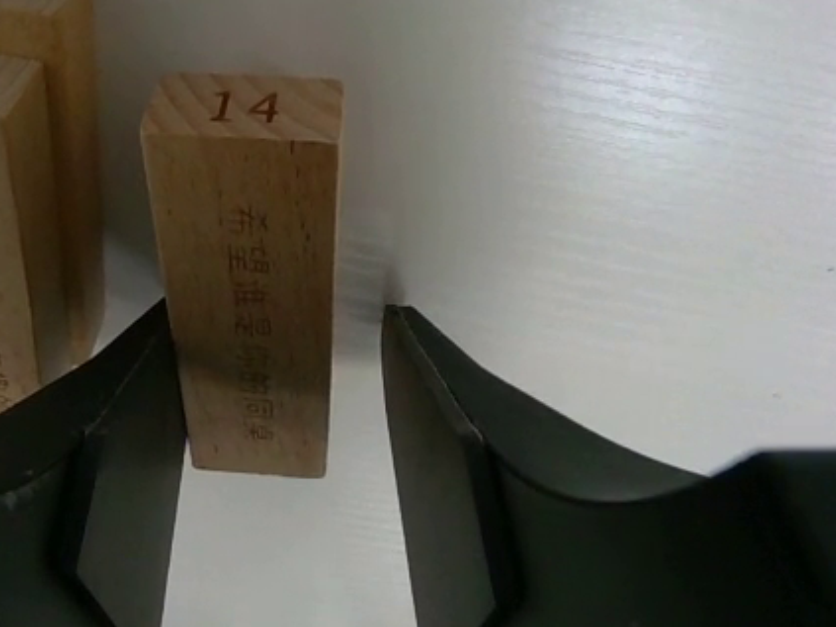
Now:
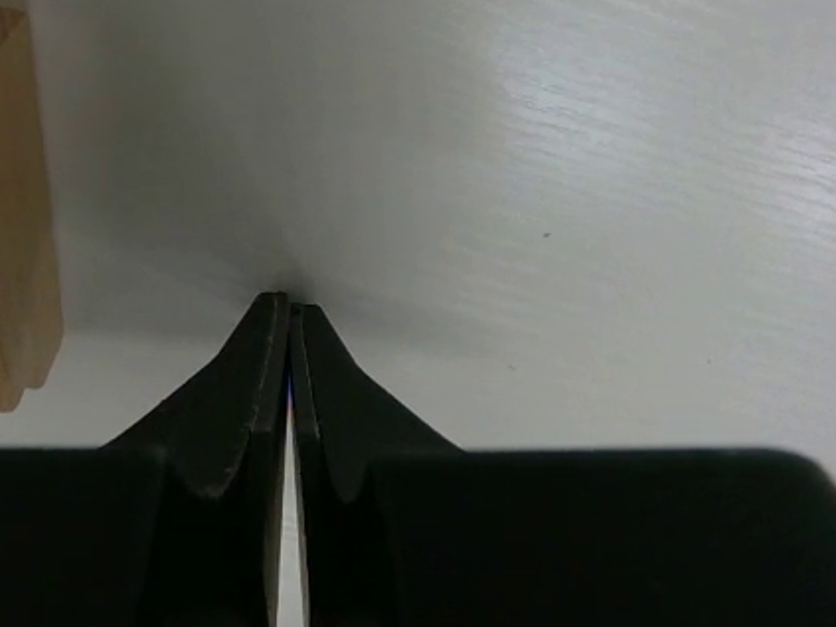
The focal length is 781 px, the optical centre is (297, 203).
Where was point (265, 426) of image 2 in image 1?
on the gripper
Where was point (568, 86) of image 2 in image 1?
out of view
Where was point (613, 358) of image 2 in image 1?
out of view
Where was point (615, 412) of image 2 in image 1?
out of view
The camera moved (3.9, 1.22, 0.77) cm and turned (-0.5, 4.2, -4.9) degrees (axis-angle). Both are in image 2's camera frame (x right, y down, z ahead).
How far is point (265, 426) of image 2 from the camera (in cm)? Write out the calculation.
In image 1: it moves with the camera, so can't triangulate
Depth by eye ≈ 8.4 cm
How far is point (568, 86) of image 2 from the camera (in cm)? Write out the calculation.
In image 1: out of view, so can't triangulate
Depth by eye ≈ 11.5 cm
